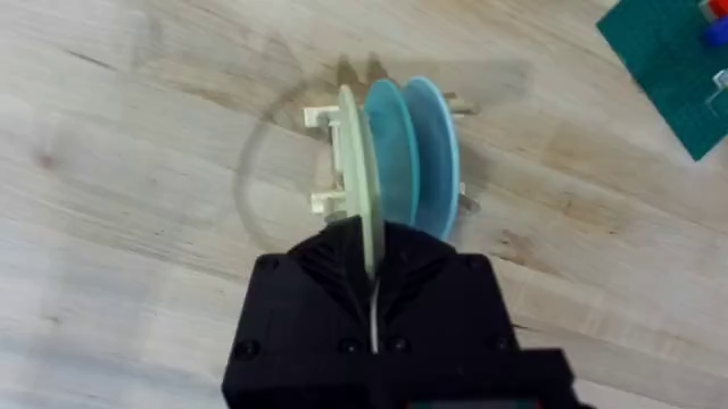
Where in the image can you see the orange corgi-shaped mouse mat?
This image doesn't seem to have an orange corgi-shaped mouse mat in it.
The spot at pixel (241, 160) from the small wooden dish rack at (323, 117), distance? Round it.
About 8 cm
